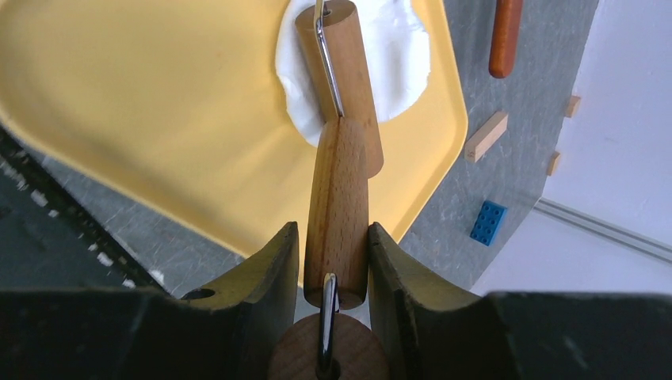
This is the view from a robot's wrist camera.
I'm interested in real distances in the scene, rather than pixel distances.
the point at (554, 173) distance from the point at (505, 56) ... 58 centimetres.
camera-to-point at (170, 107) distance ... 16 centimetres.
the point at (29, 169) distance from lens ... 13 centimetres.
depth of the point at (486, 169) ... 48 centimetres.
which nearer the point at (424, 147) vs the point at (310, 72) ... The point at (310, 72).
